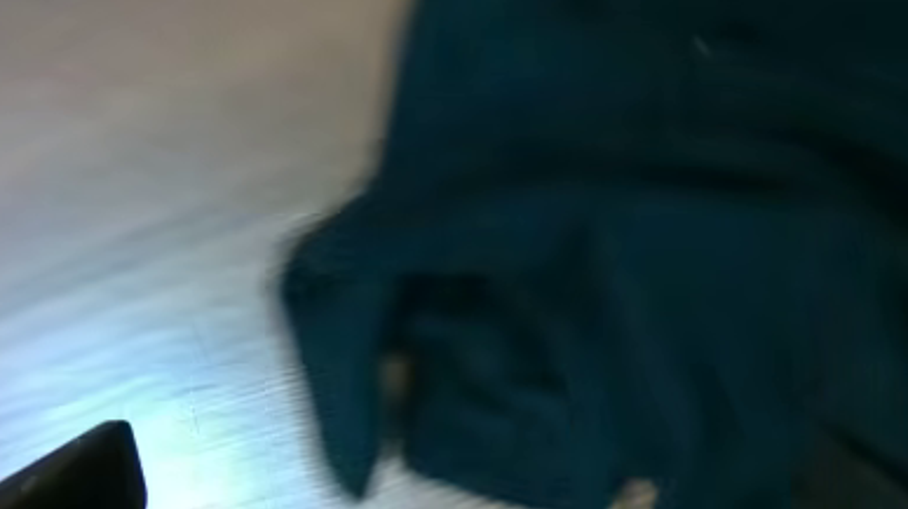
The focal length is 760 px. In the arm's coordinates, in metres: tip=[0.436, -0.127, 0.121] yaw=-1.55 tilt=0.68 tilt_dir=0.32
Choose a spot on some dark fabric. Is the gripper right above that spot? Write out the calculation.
Dark fabric: pixel (805, 186)
Spot straight below the gripper: (588, 402)
Gap right in the picture ≈ 0.060 m
Gap up in the picture ≈ 0.059 m
Picture right, in the arm's axes = (cos(yaw), sin(yaw)) = (cos(-1.55), sin(-1.55)) = (0.021, -1.000)
Picture up, in the arm's axes = (-sin(yaw), cos(yaw)) = (1.000, 0.021)
Move = gap right * picture right + gap up * picture up = 0.060 * (0.021, -1.000) + 0.059 * (1.000, 0.021) = (0.060, -0.059) m
Target = tip + move = (0.436, -0.127) + (0.060, -0.059) = (0.496, -0.186) m
Distance to move = sqrt(0.060^2 + (-0.059)^2) = 0.084 m
Lined up (within 0.02 m)? 0.084 >= 0.02, so no
